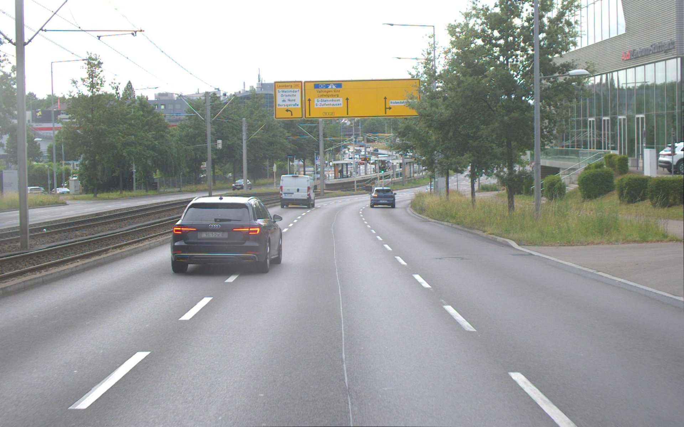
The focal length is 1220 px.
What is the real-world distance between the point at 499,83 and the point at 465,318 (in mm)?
27793

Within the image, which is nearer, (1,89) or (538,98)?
(538,98)

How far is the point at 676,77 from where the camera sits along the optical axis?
251 ft

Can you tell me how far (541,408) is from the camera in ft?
28.4

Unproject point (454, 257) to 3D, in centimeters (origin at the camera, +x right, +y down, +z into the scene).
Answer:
(256, 109, 2734)

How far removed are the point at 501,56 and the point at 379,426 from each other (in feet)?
124

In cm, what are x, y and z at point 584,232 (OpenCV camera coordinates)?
(629, 58, 3135)

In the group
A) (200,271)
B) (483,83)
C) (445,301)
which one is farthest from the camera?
(483,83)

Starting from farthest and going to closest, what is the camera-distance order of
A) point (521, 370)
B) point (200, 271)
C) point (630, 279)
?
point (200, 271) → point (630, 279) → point (521, 370)

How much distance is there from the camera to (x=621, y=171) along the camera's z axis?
202 feet

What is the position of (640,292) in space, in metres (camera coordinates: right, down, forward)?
(4.53, 1.25, 18.41)

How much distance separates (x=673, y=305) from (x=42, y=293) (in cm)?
894

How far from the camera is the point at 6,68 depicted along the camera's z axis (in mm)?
78968

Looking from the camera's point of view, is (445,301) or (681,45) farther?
(681,45)

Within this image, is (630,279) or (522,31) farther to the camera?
(522,31)

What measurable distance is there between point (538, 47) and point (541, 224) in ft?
30.7

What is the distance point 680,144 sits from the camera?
64360 millimetres

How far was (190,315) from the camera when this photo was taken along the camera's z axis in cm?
1484

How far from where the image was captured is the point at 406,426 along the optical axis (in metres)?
7.95

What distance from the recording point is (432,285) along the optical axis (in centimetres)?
1946

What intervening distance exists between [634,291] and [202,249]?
730cm

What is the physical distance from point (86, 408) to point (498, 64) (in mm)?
37471

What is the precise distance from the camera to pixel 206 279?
2091 cm
